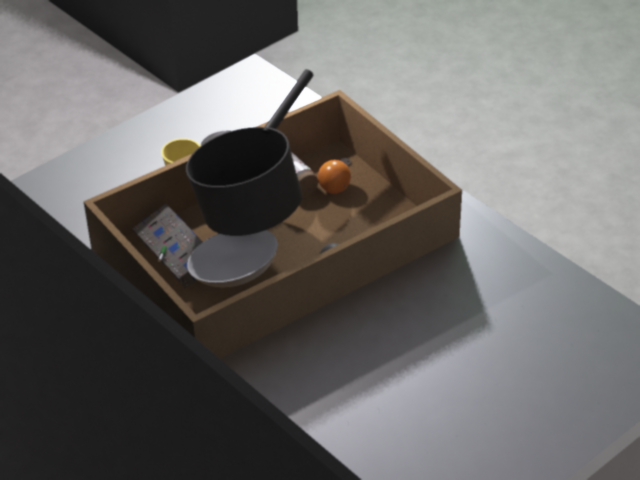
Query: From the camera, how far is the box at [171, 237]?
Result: 285cm
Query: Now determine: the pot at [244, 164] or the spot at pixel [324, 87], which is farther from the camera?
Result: the spot at pixel [324, 87]
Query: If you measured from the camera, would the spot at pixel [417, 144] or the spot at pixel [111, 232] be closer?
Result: the spot at pixel [111, 232]
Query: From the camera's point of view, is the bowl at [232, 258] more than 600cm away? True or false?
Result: false
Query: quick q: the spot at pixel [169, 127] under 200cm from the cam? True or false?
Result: false
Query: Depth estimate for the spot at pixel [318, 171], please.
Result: 306cm
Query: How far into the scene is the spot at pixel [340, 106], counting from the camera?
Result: 307cm
